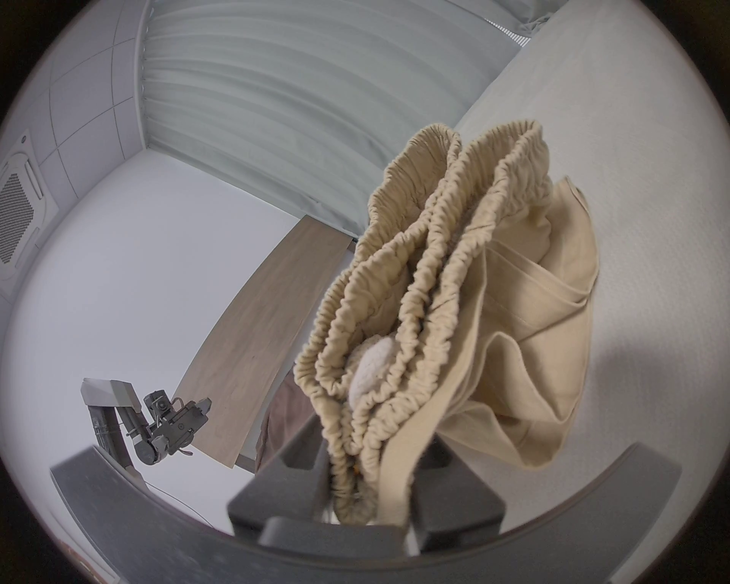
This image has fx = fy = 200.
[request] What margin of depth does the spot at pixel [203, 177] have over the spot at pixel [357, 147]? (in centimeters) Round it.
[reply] 27 cm
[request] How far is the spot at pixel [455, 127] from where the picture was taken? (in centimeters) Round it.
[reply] 64 cm
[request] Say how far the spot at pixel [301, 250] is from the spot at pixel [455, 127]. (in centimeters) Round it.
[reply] 106 cm
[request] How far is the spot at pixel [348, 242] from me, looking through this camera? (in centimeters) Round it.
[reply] 134 cm
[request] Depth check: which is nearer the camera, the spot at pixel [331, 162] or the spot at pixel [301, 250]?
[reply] the spot at pixel [331, 162]
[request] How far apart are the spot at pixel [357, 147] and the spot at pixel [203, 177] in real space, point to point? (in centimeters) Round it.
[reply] 130 cm
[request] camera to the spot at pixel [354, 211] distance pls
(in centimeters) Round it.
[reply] 122 cm
